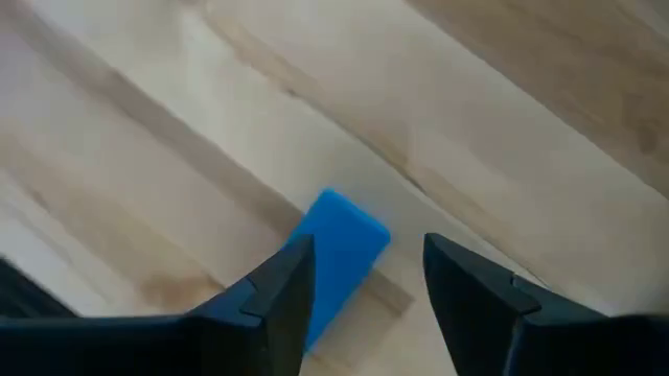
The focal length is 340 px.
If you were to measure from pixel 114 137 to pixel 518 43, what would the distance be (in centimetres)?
16.1

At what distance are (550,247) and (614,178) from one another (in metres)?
0.035

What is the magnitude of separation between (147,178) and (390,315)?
0.369 ft

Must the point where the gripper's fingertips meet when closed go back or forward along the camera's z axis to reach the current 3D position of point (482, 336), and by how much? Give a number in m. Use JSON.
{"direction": "back", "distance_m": 0.039}

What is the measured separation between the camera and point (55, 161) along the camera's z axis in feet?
0.454

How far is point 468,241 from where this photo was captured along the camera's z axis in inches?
5.19

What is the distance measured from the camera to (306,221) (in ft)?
0.407

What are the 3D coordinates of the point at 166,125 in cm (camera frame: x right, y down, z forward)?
(-6.9, -2.5, 13.5)

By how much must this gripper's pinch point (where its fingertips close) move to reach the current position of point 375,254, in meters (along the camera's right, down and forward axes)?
(0.002, 0.005, 0.013)

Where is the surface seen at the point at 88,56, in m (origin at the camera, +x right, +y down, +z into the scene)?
(-0.100, -0.052, 0.134)

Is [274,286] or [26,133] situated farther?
[26,133]

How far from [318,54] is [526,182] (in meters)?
0.093

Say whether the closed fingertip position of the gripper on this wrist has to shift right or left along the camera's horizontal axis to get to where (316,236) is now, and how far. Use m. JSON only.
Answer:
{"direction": "left", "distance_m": 0.019}

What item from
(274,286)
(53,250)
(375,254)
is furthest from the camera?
(53,250)

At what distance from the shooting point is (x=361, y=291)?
13.6 centimetres

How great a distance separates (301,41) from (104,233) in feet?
0.369

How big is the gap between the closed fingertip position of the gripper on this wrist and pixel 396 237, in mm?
27

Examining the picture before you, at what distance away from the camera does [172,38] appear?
0.131 meters

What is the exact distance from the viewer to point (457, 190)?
5.13 inches

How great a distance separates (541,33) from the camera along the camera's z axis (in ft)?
0.406

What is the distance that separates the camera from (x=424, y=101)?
0.421 feet

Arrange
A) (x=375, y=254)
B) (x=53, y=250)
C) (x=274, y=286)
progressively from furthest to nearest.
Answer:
(x=53, y=250), (x=375, y=254), (x=274, y=286)

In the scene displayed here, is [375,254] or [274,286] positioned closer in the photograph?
[274,286]

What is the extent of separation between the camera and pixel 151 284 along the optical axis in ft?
0.462

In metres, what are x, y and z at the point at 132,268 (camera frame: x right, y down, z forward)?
(-0.087, 0.033, 0.141)

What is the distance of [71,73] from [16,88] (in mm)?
24
